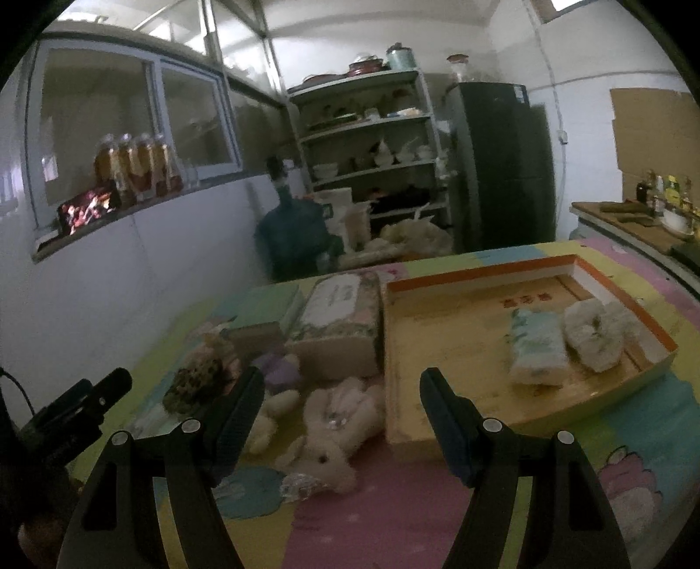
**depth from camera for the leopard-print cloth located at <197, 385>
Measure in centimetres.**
22.5 centimetres

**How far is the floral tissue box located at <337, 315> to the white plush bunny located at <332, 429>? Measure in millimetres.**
111 millimetres

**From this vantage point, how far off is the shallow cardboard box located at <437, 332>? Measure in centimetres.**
28.3 centimetres

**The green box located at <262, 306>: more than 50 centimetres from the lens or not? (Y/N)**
N

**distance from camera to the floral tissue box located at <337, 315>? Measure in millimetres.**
258 millimetres

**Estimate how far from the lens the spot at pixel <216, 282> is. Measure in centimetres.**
72.4 centimetres

